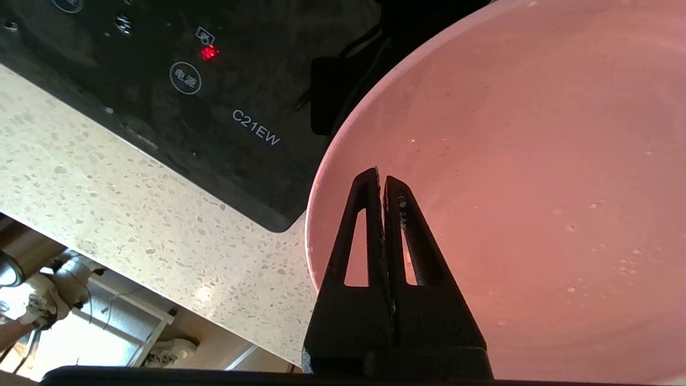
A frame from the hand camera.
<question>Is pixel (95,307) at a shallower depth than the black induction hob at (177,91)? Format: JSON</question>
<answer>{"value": false}</answer>
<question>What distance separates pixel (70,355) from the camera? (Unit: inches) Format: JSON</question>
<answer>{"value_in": 60.7}</answer>
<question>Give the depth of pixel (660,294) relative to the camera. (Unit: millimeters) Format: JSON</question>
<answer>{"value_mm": 173}</answer>
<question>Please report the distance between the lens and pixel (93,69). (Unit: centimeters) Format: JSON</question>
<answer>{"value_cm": 14.1}</answer>
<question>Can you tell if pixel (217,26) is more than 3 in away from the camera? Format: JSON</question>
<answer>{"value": true}</answer>
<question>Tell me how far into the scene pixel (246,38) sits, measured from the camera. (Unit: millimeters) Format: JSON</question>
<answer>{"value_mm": 128}</answer>
